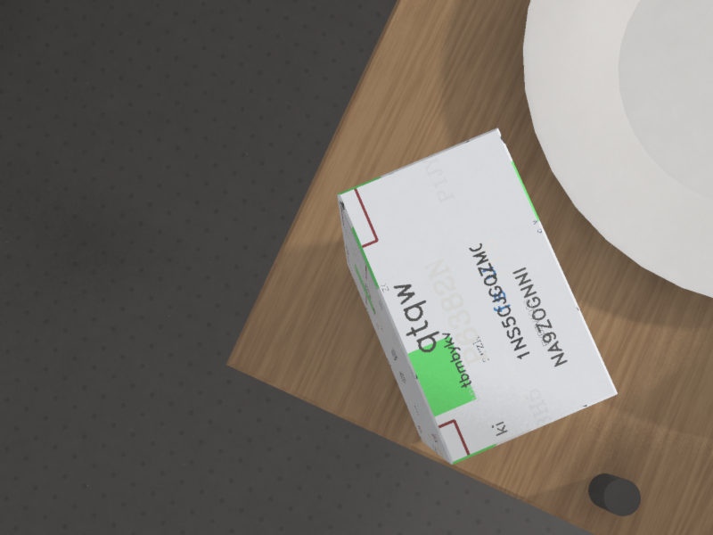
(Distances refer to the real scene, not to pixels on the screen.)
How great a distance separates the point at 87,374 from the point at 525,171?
89.4 centimetres

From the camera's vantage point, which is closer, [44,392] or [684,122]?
[684,122]

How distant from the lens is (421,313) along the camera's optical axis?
0.307m

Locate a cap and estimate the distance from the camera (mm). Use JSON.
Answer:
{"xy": [614, 494], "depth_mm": 432}

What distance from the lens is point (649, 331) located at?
47.2 cm

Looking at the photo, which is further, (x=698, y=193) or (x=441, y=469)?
(x=441, y=469)

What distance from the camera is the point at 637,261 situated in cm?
45.4

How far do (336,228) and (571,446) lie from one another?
0.500 feet

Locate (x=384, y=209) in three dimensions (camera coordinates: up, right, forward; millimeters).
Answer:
(18, 9, 311)

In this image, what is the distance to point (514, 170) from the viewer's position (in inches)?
12.30

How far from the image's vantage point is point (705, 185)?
477 millimetres

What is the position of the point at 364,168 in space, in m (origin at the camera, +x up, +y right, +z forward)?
(0.049, 0.004, 0.484)

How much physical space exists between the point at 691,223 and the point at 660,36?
9.5cm

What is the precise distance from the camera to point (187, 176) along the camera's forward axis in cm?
128.2

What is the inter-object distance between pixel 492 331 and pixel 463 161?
0.178ft

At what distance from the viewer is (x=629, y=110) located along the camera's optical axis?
0.482 metres

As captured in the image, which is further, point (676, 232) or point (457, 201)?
point (676, 232)

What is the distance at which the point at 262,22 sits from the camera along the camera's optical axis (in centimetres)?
130.8
